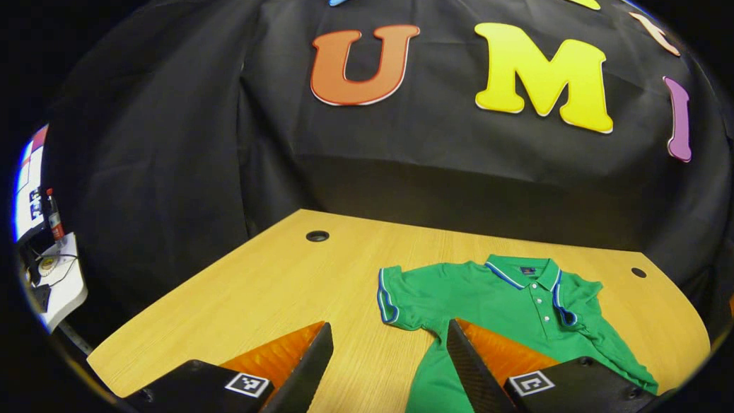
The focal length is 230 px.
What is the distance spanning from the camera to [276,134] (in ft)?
1.863

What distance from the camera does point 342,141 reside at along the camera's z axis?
0.529 m

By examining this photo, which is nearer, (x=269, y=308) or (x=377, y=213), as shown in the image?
(x=269, y=308)

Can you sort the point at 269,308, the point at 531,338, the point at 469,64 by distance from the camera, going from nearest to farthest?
the point at 531,338
the point at 269,308
the point at 469,64

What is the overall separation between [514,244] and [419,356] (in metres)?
0.390

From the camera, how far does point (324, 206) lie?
2.058ft

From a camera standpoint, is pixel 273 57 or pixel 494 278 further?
pixel 273 57

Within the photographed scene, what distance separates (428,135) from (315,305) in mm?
437

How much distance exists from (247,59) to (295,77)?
18.5cm

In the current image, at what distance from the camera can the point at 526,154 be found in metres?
0.396

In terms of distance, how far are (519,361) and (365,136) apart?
526 mm

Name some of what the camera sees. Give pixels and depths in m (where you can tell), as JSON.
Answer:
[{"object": "wooden desk", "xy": [280, 296], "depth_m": 0.306}, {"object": "side table", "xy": [64, 289]}]

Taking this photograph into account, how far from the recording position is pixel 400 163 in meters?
0.510

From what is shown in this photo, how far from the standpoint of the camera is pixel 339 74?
1.540 feet

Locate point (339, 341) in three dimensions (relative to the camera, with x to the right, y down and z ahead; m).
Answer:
(-0.039, 0.189, 0.234)

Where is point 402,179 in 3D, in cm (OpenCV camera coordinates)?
(8.2, -7.3, 52.6)

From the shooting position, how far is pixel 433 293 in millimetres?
305

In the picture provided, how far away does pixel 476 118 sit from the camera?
0.414m
